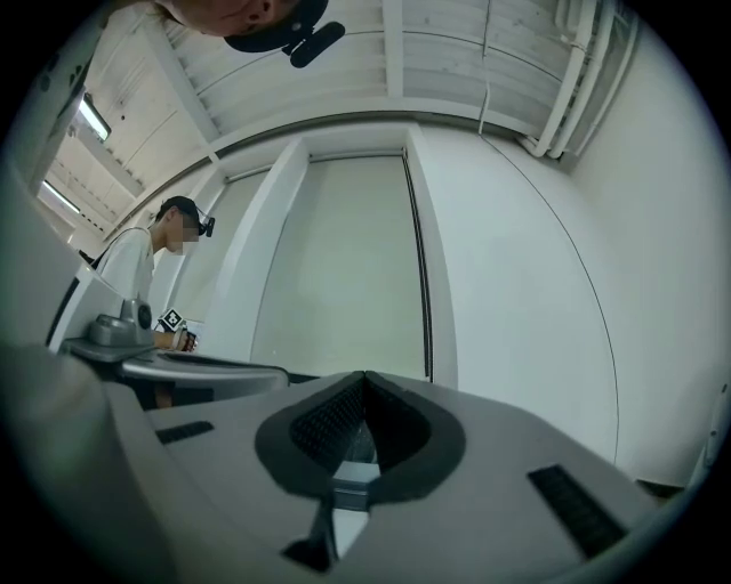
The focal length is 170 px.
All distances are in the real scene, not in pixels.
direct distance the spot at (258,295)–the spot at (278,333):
20.0 centimeters.
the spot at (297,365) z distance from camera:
61.4 centimeters.
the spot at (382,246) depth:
78.5 centimeters.
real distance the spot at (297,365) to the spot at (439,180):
97.9 centimeters.
